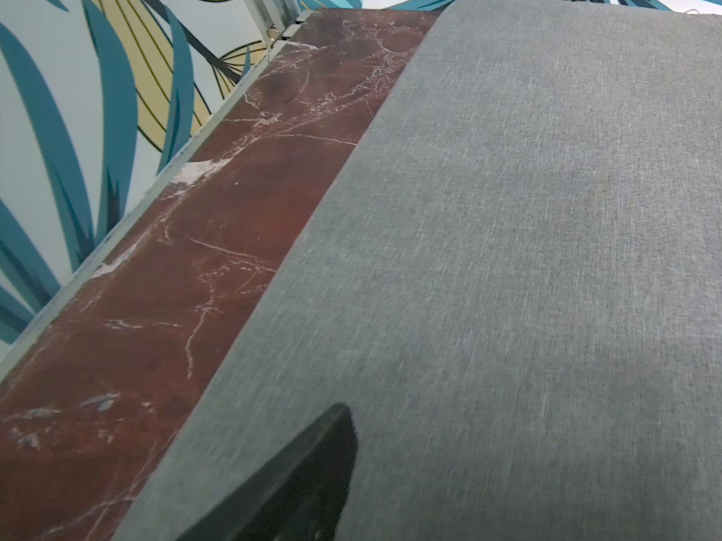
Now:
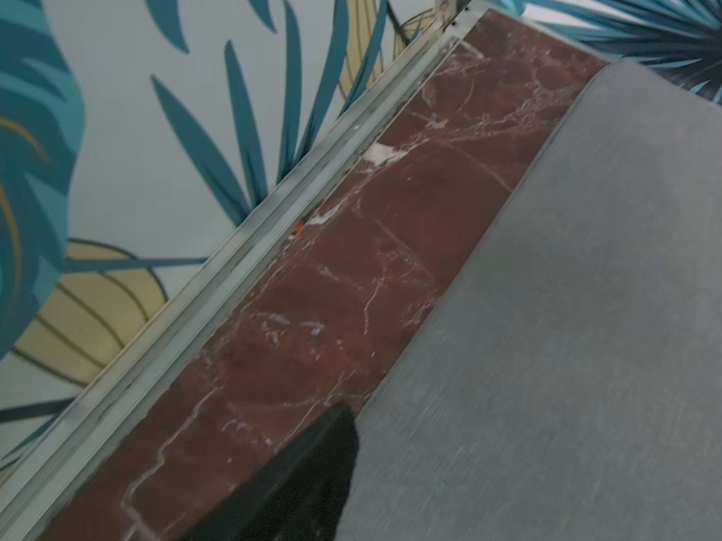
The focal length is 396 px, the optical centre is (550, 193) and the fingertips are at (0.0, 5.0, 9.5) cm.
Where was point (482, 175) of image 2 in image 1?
[334, 149]
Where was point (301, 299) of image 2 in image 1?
[79, 373]
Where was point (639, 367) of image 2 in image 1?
[564, 240]
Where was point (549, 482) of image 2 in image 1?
[472, 426]
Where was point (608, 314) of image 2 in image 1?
[510, 202]
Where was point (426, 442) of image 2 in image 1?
[259, 458]
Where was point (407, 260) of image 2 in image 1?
[244, 268]
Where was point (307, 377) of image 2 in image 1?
[92, 474]
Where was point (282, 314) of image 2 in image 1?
[47, 404]
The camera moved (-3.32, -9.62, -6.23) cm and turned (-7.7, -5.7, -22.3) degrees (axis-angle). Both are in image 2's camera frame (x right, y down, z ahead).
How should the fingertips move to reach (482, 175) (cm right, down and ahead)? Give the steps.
Same point in image 1: (334, 149)
Lens distortion: small
Without the rotation = (334, 149) rotated by (7.7, 5.7, 22.3) degrees = (417, 27)
Parallax in y = 27 - 175 = -148 px
Pixels from centre = 27 - 193 = -166 px
Depth = (focal length * move down - pixels from centre * move ahead) / parallax = (396 * (-9.62) - (-166) * (-6.23)) / (-148) = (-3809.52 - 1034.18) / (-148) = -4843.7 / (-148) = 32.7 cm
Right of the camera ≈ -5.6 cm
Down from the camera ≈ -1.3 cm
From the fingertips = (right, down, depth) - fingertips = (-5.6, -1.3, 32.7) - (0.0, 5.0, 9.5) = (-5.6, -6.3, 23.2) cm
Between the fingers? no
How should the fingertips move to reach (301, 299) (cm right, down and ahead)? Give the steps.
Same point in image 1: (79, 373)
Lens distortion: small
Without the rotation = (79, 373) rotated by (7.7, 5.7, 22.3) degrees = (153, 140)
Parallax in y = 140 - 299 = -159 px
Pixels from centre = 140 - 193 = -53 px
Depth = (focal length * move down - pixels from centre * move ahead) / parallax = (396 * (-9.62) - (-53) * (-6.23)) / (-159) = (-3809.52 - 330.19) / (-159) = -4139.71 / (-159) = 26.0 cm
Right of the camera ≈ -16.4 cm
Down from the camera ≈ 6.5 cm
From the fingertips = (right, down, depth) - fingertips = (-16.4, 6.5, 26.0) - (0.0, 5.0, 9.5) = (-16.4, 1.5, 16.5) cm
Between the fingers? no
